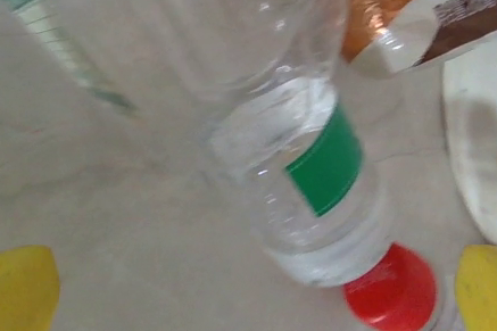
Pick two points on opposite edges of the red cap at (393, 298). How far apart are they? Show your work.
True size ≈ 2.9 cm
Endpoints: (366, 322), (430, 267)
Size in pixels = √((430 - 366)² + (322 - 267)²) = 84 px
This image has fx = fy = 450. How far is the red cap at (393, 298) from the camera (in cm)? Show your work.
Depth = focal length · true size / size in pixels = 450 · 2.9 / 84 = 15.5 cm
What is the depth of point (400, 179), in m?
0.186
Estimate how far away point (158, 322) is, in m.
0.136
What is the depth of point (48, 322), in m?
0.091
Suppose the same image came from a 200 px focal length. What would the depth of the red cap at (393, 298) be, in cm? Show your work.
Depth = focal length · true size / size in pixels = 200 · 2.9 / 84 = 6.9 cm
